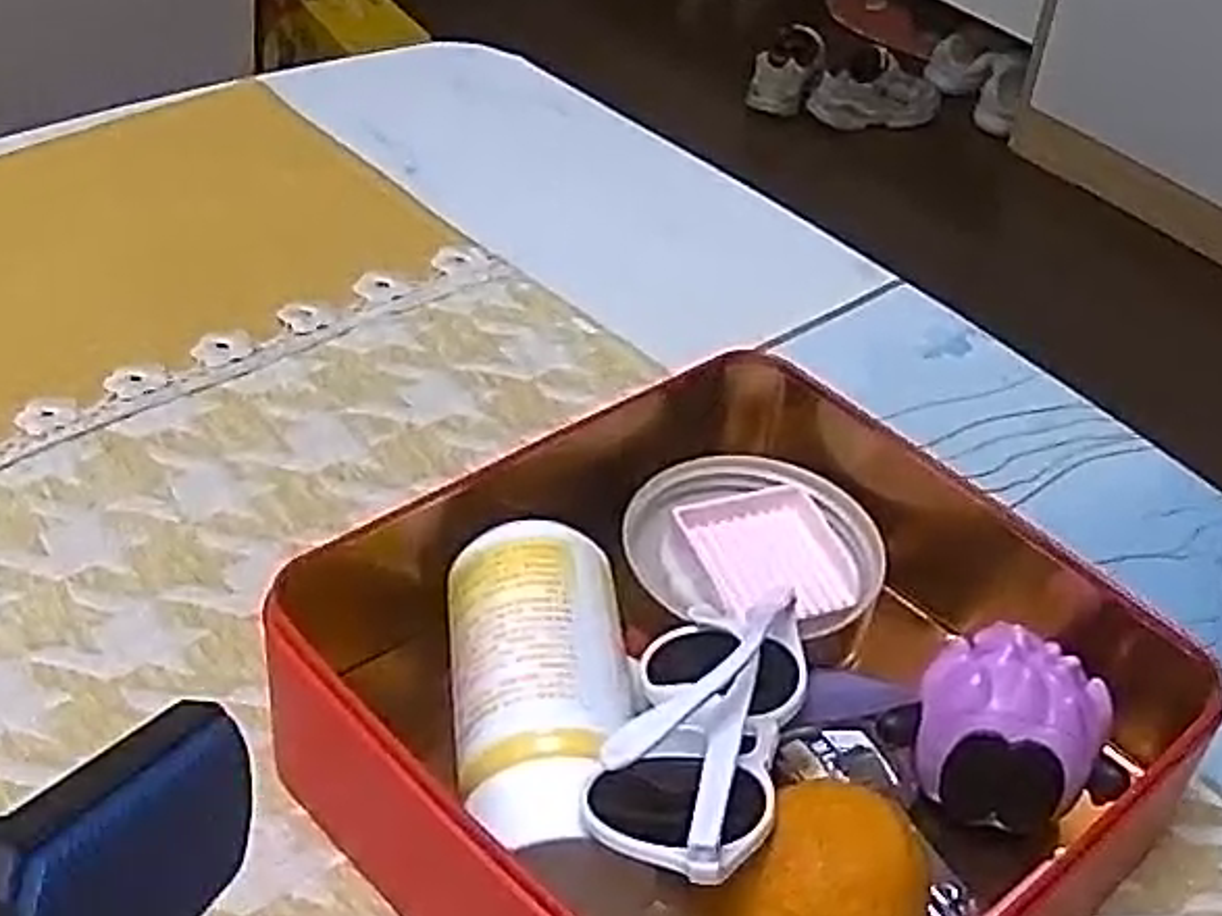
Is the red square tin near 436,894 to the right of the purple toy or to the left of it, in the image?
=> left
Is the purple toy too wide to fit between gripper fingers that open to 3.8 inches? Reply YES or NO.
=> NO
Getting the white-and-yellow bottle to the purple toy means moving it which way on screen, right or left?
=> right
Vertically in the frame, which direction is the red square tin near 436,894 from the purple toy: down or up?
=> down
The red square tin near 436,894 is the goal: which vertical direction on screen gets the white-and-yellow bottle there?
=> down
